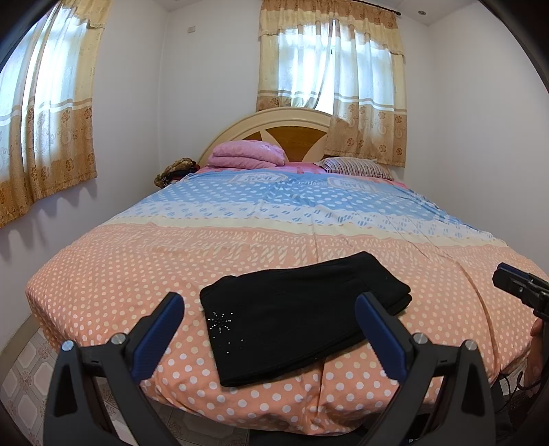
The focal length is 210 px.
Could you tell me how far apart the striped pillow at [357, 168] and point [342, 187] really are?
From the striped pillow at [357, 168] to point [342, 187] it is 62.7cm.
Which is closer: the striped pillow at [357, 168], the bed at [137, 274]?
In the depth comparison of the striped pillow at [357, 168] and the bed at [137, 274], the closer one is the bed.
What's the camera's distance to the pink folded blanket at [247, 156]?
In camera coordinates, the pink folded blanket at [247, 156] has a depth of 150.9cm.
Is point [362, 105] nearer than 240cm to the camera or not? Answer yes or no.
Yes
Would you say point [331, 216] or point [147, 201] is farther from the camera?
Comparing point [331, 216] with point [147, 201], the object at greater depth is point [147, 201].
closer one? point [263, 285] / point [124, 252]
Of point [263, 285] and point [124, 252], the shallower in depth is point [263, 285].
